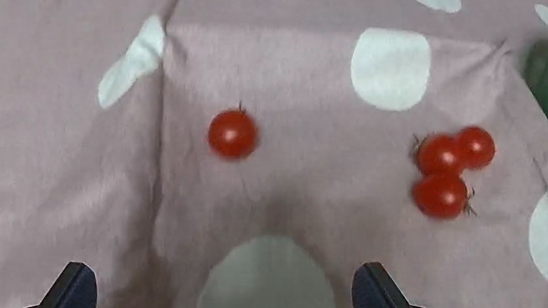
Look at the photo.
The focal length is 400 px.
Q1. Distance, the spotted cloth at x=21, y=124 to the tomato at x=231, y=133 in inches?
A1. 5.7 in

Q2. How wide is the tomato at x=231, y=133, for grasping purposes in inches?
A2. 1.1 in

